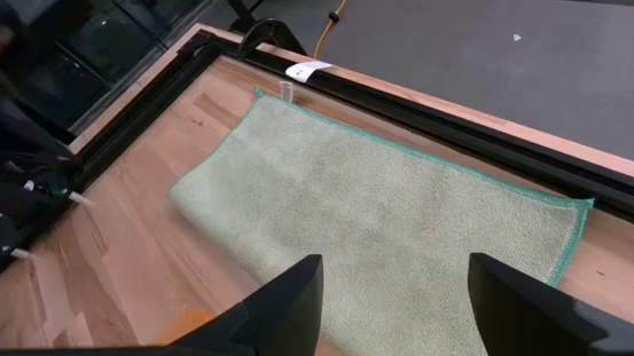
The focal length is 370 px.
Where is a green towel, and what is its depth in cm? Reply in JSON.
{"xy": [305, 187], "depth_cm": 38.0}
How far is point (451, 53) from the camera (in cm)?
172.3
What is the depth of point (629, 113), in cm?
121.7
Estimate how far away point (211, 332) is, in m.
0.063
